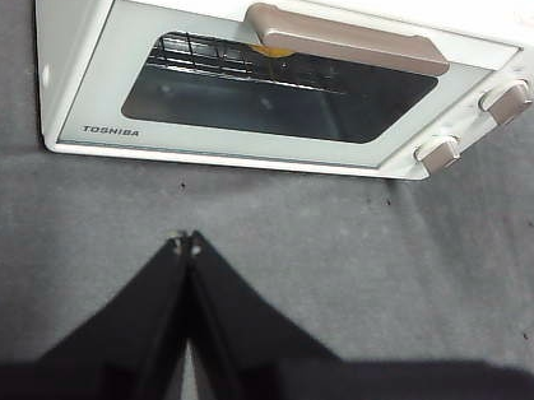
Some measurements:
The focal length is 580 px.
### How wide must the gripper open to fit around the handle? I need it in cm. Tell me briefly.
Probably around 2.3 centimetres.

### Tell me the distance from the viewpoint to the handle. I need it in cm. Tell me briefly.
About 30.8 centimetres from the camera.

